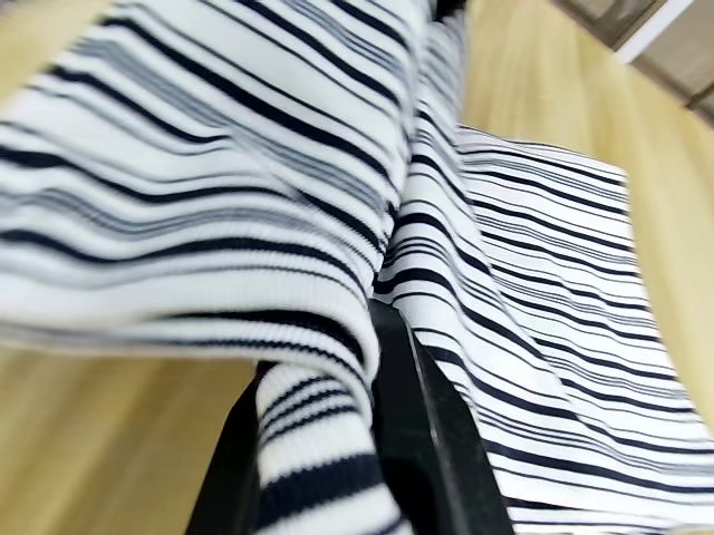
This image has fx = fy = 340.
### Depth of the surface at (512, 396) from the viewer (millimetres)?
130 millimetres

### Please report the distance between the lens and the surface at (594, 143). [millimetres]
323 millimetres

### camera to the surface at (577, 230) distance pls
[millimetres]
204 millimetres

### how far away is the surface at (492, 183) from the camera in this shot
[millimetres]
192 millimetres

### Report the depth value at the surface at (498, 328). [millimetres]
141 millimetres

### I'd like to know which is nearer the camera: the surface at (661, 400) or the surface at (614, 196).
the surface at (661, 400)

